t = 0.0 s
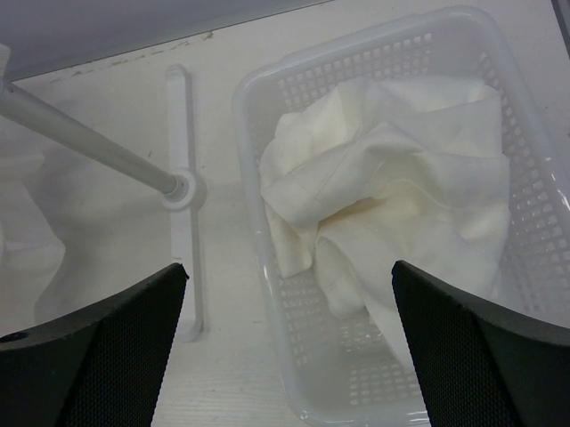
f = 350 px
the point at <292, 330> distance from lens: 315 millimetres
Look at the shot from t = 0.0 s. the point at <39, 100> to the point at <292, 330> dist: 272 millimetres
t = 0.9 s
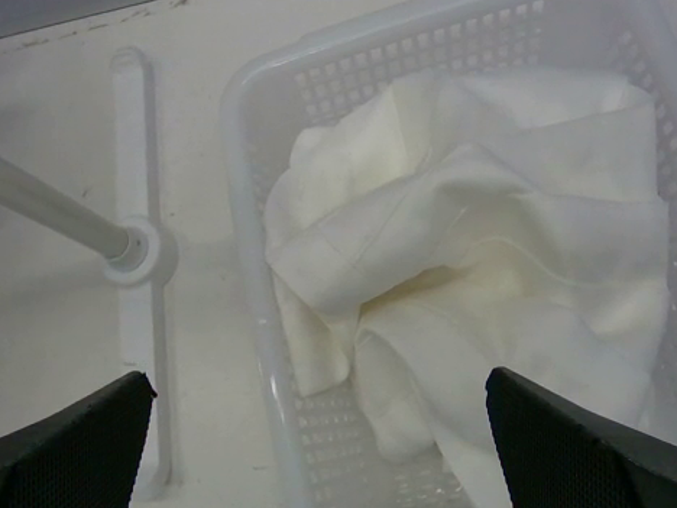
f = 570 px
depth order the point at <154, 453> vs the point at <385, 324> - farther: The point at <154, 453>
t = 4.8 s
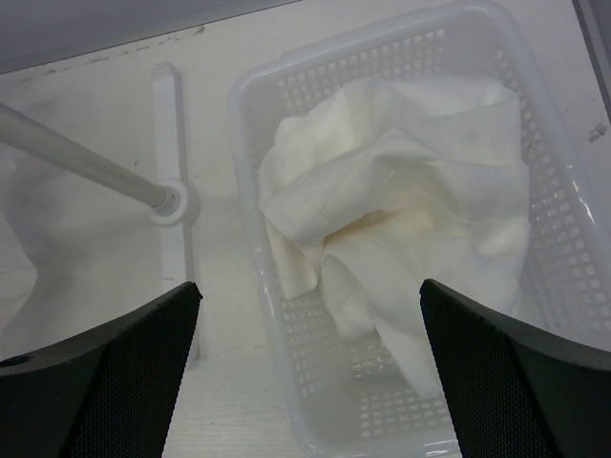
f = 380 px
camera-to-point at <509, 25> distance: 313 millimetres
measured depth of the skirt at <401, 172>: 275 millimetres
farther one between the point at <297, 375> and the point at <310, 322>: The point at <310, 322>
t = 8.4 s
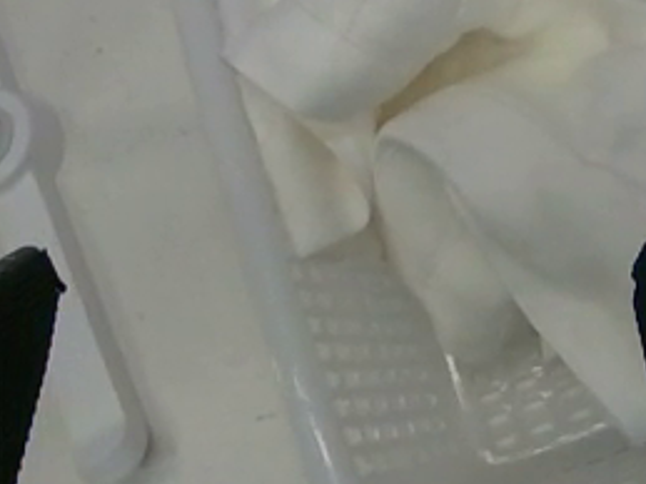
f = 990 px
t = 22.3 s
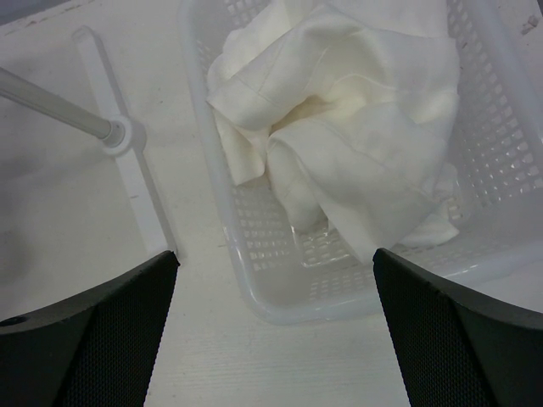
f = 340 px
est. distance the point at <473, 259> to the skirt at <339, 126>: 146 millimetres
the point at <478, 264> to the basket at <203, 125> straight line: 256 millimetres
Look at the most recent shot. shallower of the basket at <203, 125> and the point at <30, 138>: The basket at <203, 125>
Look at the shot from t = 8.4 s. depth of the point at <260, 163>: 367 millimetres
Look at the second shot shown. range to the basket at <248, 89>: 372 millimetres
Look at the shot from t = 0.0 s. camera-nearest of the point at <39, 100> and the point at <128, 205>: The point at <39, 100>
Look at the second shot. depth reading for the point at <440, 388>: 272 millimetres
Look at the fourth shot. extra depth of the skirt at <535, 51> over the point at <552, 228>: 54 millimetres
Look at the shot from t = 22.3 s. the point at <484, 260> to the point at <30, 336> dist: 273 millimetres
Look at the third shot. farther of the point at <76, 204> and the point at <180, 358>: The point at <76, 204>
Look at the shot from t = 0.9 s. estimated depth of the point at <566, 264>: 273 millimetres
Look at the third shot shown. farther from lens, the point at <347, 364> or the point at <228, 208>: The point at <228, 208>
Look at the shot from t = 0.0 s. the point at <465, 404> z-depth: 88 millimetres
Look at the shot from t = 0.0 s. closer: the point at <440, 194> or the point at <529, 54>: The point at <440, 194>
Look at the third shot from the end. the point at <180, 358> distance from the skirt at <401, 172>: 204 millimetres
